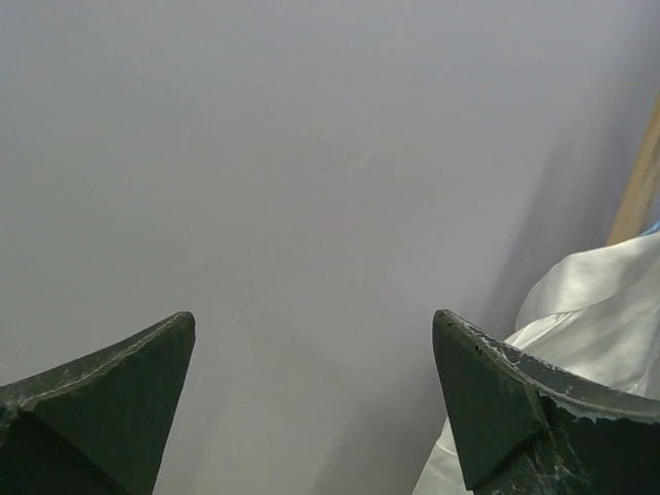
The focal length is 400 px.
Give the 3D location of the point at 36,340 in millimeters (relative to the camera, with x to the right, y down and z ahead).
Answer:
(-193, 58, 257)

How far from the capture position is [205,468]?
0.338m

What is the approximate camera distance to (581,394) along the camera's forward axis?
0.072 meters

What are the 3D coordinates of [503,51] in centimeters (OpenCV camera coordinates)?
(12.4, -14.7, 29.2)

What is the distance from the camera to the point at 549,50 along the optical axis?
12.01 inches

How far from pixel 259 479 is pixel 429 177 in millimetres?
314

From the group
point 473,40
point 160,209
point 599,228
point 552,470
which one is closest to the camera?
point 552,470

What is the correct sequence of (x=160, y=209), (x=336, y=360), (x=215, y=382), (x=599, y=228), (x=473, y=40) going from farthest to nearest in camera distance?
1. (x=599, y=228)
2. (x=336, y=360)
3. (x=215, y=382)
4. (x=473, y=40)
5. (x=160, y=209)

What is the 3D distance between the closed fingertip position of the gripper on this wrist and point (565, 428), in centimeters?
9.5

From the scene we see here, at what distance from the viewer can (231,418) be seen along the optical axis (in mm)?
328

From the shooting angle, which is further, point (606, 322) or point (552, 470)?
point (606, 322)

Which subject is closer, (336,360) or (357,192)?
(357,192)

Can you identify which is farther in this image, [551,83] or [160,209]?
[551,83]

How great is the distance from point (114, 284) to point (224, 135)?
0.392ft

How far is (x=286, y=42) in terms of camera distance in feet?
0.801

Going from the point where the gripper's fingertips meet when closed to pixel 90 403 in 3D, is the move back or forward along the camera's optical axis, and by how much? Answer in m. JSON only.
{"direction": "back", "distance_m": 0.065}

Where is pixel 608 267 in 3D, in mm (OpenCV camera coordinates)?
(209, 13, 303)

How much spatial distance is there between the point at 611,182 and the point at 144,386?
46.1cm

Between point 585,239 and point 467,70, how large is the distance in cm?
25.3

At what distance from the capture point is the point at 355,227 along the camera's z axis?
302 mm

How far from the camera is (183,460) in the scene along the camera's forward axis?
32.4 cm

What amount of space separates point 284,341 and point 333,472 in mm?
207

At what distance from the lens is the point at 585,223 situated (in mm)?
420

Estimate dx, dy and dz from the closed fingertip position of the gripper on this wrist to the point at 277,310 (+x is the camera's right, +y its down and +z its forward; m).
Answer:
(-0.035, 0.020, 0.156)

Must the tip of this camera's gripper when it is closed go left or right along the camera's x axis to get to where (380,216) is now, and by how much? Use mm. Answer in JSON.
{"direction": "right", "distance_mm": 42}

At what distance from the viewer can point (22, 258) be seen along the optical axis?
0.239 meters

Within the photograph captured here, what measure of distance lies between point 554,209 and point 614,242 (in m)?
0.060
